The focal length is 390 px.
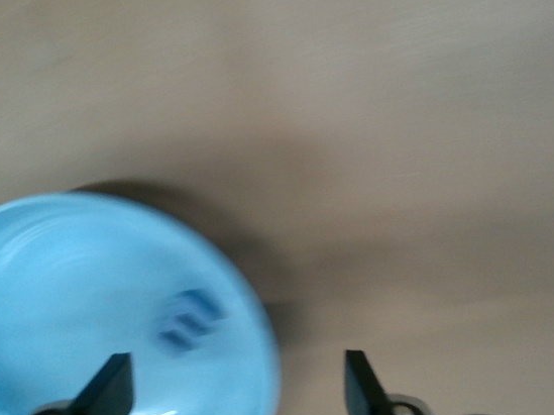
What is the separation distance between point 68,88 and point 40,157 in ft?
0.132

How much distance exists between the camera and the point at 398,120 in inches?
7.33

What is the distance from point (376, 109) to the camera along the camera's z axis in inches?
7.30

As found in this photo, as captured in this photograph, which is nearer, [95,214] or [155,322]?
[95,214]

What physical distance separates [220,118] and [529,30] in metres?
0.142

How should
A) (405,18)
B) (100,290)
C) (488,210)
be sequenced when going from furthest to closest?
1. (100,290)
2. (488,210)
3. (405,18)

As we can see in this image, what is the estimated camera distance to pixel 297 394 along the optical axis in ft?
0.762

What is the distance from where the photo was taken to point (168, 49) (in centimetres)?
18.4

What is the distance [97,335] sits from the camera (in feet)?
0.739

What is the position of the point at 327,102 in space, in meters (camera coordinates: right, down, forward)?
(0.024, -0.049, 0.186)

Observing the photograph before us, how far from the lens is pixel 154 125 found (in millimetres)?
194

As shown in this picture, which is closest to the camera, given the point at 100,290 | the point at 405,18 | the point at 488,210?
the point at 405,18

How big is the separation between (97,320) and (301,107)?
166 mm

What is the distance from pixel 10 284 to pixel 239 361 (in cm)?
13.8

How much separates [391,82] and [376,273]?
9.6 cm

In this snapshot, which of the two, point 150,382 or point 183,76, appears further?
point 150,382

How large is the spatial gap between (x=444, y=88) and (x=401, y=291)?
104mm

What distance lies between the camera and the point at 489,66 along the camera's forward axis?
177mm

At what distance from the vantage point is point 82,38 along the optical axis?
185 mm

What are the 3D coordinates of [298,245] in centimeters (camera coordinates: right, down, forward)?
(1.1, 2.0, 20.6)

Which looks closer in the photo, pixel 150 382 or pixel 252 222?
pixel 252 222

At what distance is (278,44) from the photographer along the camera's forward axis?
0.592 feet

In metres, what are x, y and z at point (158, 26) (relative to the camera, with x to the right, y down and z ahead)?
(-0.055, -0.085, 0.182)
